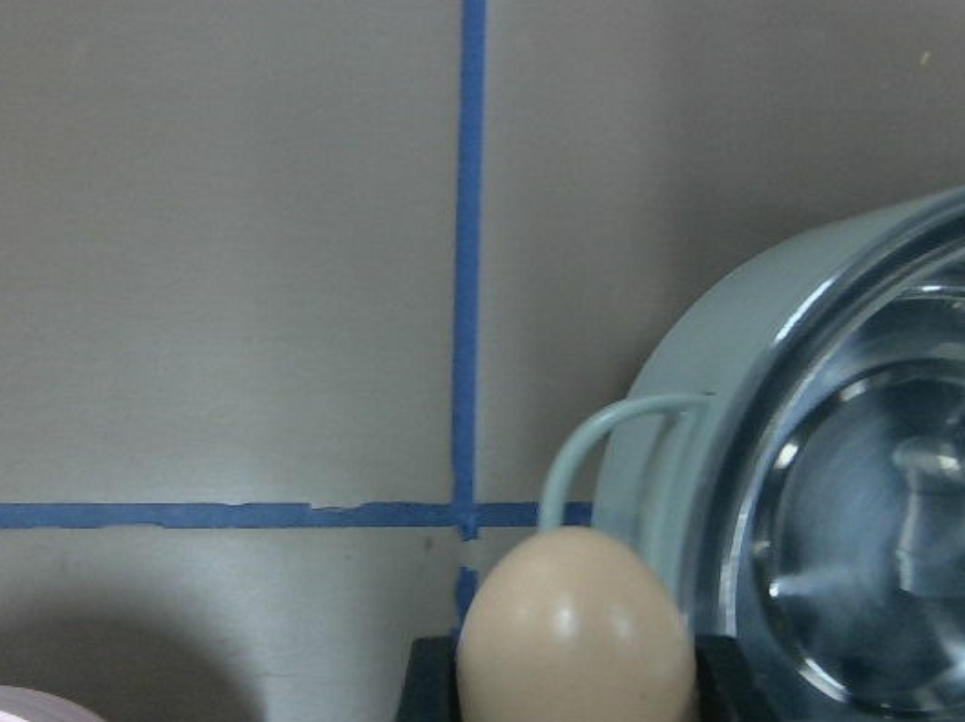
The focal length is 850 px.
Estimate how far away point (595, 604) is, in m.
0.141
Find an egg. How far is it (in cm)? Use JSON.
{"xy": [577, 657], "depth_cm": 13.7}
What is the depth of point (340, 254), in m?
0.344
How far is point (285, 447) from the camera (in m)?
0.343
